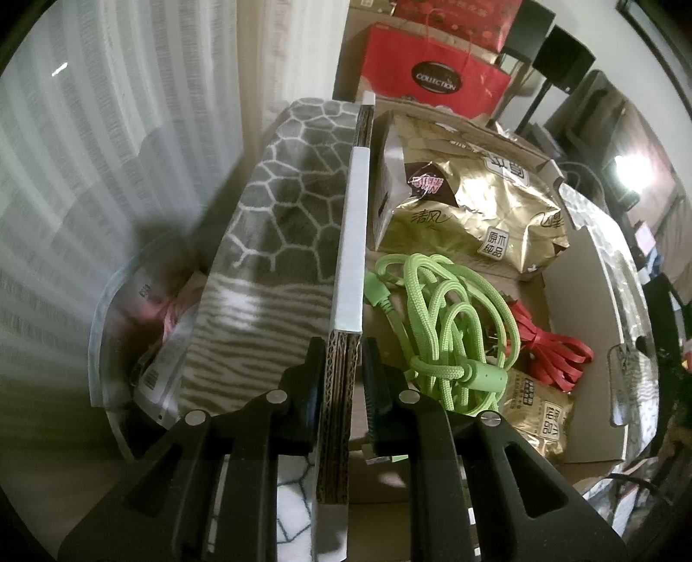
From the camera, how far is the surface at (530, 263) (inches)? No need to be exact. 8
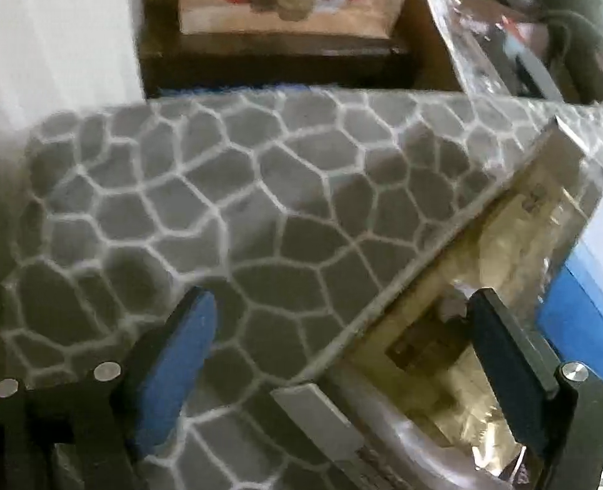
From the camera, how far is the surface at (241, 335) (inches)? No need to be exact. 6
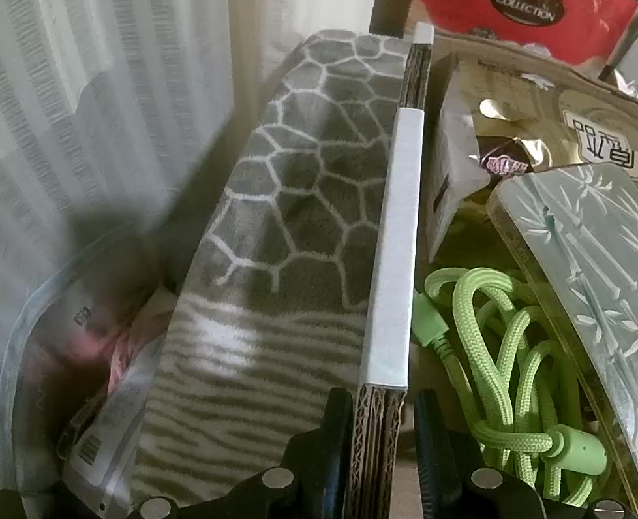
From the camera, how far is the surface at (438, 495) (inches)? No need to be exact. 3
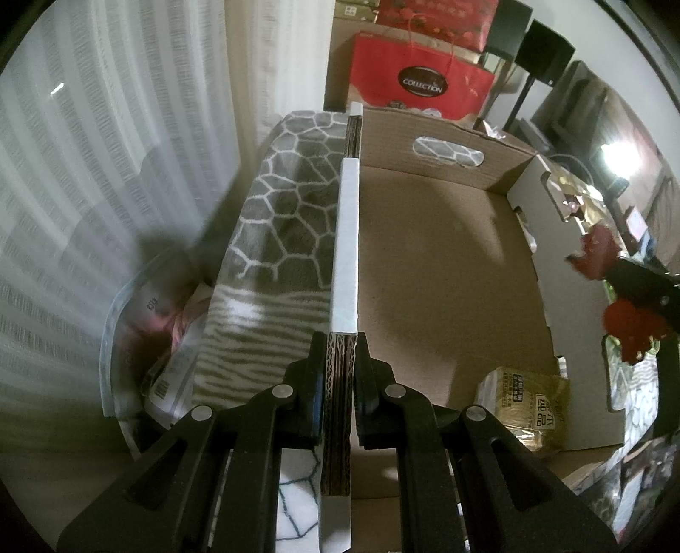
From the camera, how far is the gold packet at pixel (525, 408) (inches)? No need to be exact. 5
